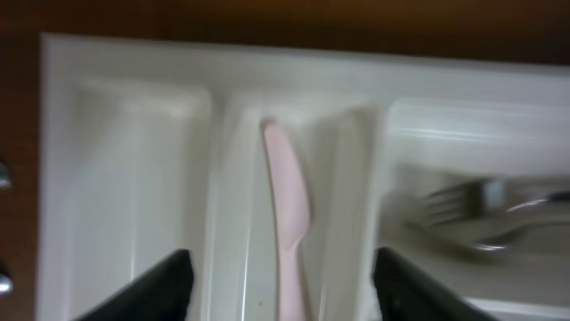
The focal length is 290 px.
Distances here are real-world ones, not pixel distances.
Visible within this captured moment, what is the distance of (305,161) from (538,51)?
163 mm

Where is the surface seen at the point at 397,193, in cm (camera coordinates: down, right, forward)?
(2.1, 7.2, 18.5)

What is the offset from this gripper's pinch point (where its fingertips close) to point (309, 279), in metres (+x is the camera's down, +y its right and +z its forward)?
(0.047, 0.017, 0.101)

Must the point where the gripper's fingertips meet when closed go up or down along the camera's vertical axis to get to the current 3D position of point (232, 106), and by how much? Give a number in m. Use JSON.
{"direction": "up", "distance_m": 0.064}

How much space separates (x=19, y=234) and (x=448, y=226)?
11.85 inches

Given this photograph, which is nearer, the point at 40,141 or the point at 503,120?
the point at 503,120

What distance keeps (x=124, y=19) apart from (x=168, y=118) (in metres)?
0.076

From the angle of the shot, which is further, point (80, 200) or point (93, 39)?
point (93, 39)

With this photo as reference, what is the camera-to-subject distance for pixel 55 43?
0.153 metres

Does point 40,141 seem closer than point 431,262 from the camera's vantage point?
No

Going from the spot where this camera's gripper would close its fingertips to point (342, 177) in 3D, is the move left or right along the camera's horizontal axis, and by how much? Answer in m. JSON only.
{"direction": "right", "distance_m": 0.037}

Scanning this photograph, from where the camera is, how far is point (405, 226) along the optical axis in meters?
0.185

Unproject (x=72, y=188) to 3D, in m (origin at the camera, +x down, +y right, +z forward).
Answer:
(0.016, -0.121, 0.163)

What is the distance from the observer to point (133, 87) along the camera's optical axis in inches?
6.61

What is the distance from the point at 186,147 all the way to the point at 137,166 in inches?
1.39

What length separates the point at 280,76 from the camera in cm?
14.6

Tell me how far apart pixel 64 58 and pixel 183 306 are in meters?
0.148

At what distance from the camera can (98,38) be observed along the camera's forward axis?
19.9cm

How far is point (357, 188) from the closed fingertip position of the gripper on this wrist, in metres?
0.085

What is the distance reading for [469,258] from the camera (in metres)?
0.174

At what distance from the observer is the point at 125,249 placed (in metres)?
0.196

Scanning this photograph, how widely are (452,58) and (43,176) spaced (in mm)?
295

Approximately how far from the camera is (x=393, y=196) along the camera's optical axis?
0.186m

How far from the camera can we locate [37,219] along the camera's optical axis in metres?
0.209

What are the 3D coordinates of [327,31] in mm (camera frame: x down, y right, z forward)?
(-85, 27, 189)
